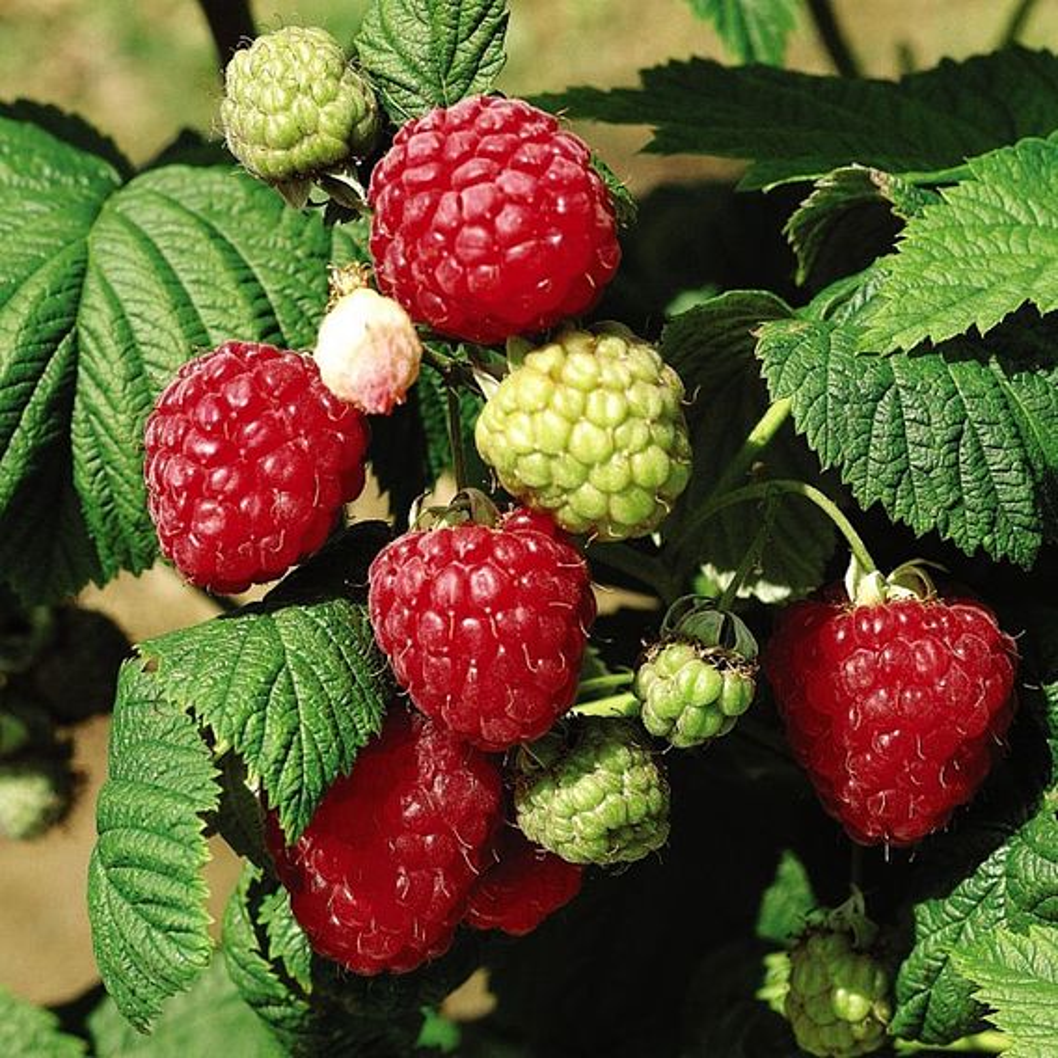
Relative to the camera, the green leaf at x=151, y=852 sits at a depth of 234 mm.
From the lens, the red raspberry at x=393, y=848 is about 234 mm away.
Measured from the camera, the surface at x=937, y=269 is 241 mm away.
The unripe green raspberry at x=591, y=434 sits 213 mm from the camera.
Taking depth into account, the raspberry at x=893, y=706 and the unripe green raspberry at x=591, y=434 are 41 mm apart.
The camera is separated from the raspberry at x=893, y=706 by 236 mm.
